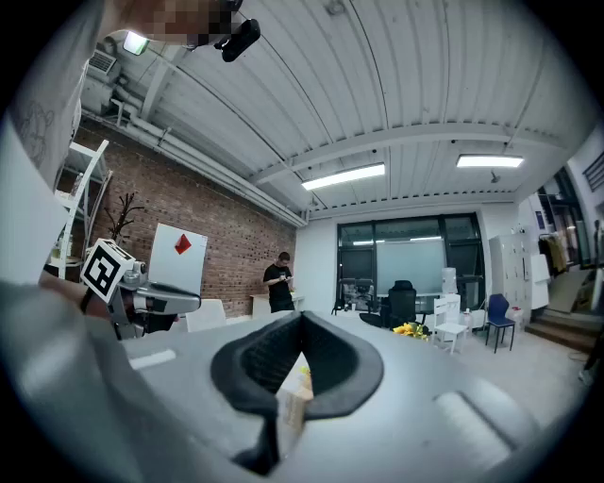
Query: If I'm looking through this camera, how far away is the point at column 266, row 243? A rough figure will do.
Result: 3.1 m
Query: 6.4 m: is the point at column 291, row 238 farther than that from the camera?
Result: no
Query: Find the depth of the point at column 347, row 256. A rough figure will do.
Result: 3.6 m
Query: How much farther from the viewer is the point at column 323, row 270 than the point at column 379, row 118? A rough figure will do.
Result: 2.3 m
